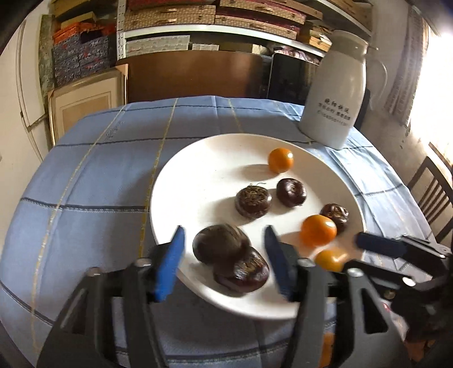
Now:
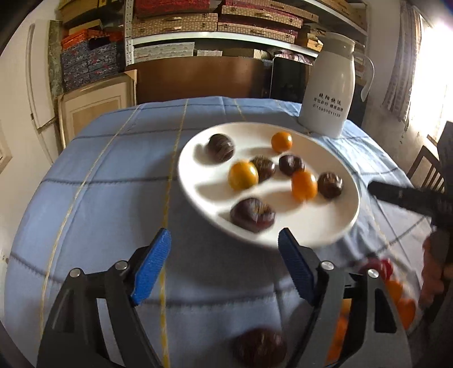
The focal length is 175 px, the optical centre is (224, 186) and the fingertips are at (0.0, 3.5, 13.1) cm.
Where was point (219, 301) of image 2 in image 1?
[200, 357]
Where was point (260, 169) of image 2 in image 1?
[254, 204]
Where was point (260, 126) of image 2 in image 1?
[256, 138]
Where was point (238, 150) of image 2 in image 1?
[228, 170]
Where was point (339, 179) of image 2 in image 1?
[344, 212]
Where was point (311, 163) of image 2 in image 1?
[313, 186]
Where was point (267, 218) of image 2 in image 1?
[259, 277]
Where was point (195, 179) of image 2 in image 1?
[174, 210]
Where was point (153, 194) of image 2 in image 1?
[127, 229]
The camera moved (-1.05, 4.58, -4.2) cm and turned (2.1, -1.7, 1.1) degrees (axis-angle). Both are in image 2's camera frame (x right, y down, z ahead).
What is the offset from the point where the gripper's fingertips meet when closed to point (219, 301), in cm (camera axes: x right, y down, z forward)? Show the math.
Match in image 1: (200, 357)
Lens distortion: too large to triangulate
Depth ≈ 12.9 cm
Right of the camera ≈ -0.4 cm
Down from the camera ≈ 10.1 cm
From the fingertips = (right, down, depth) - fingertips = (-0.4, 10.1, 12.9) - (0.0, 3.5, 13.1) = (-0.4, 6.6, -0.2) cm
Between the fingers? no
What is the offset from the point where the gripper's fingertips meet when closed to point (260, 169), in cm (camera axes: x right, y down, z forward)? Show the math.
Match in image 1: (254, 204)
Lens distortion: small
Without the rotation = (254, 204) rotated by (-2.1, 1.7, -1.1) degrees = (260, 210)
Disparity in y = 210 - 169 = 41 px
Pixels from centre = 210 - 186 = 24 px
Depth = (focal length × move down - pixels from centre × move ahead) / disparity = (175 × 4.58 - 24 × (-4.2)) / 41 = (801.5 - (-100.8)) / 41 = 902.3 / 41 = 22.0 cm
Right of the camera ≈ 4.7 cm
Down from the camera ≈ -2.1 cm
From the fingertips = (right, down, depth) - fingertips = (4.7, -2.1, 22.0) - (0.0, 3.5, 13.1) = (4.7, -5.6, 8.9) cm
Between the fingers? no
